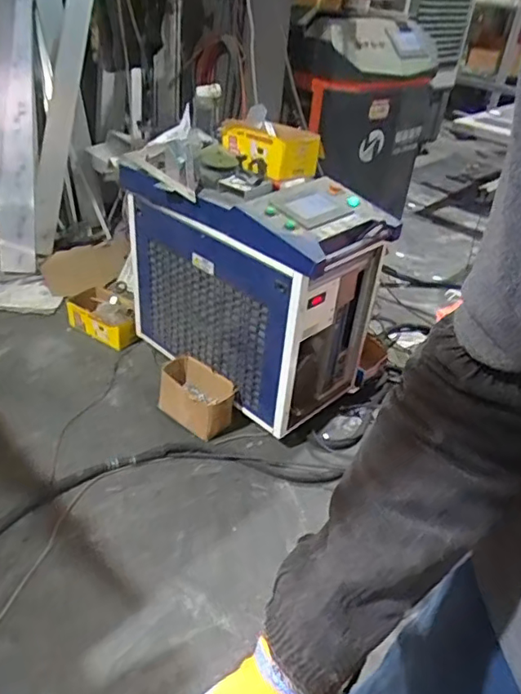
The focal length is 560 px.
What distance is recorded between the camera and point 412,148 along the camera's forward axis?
2.67 meters

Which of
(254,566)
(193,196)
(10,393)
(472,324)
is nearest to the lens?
(472,324)

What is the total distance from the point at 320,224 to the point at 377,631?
1.22 meters

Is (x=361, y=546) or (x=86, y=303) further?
(x=86, y=303)

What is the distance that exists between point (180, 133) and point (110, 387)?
919 mm

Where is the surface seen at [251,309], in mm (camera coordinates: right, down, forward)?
(-27, -106, 1587)

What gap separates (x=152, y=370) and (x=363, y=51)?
1571 millimetres

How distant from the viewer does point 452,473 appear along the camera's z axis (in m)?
0.39

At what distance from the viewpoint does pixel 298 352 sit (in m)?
1.61

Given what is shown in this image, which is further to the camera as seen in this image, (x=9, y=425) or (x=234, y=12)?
(x=234, y=12)

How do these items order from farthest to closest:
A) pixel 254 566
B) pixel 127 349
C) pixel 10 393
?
pixel 127 349, pixel 10 393, pixel 254 566

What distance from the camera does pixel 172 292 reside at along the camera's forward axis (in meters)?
1.85

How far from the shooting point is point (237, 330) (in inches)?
66.57

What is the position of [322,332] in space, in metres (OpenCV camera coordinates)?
(0.185, -0.042, 1.656)

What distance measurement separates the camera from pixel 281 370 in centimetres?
158.4

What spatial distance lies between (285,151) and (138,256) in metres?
0.63

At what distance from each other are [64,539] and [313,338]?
87.0 cm

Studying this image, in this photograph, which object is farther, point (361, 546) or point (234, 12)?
point (234, 12)

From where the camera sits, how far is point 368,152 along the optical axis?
7.993 feet

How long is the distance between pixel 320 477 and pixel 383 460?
4.145 feet

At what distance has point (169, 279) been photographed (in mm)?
1830

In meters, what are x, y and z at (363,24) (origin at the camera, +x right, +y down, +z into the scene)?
(0.433, -1.355, 2.340)

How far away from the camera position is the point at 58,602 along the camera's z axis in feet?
4.30
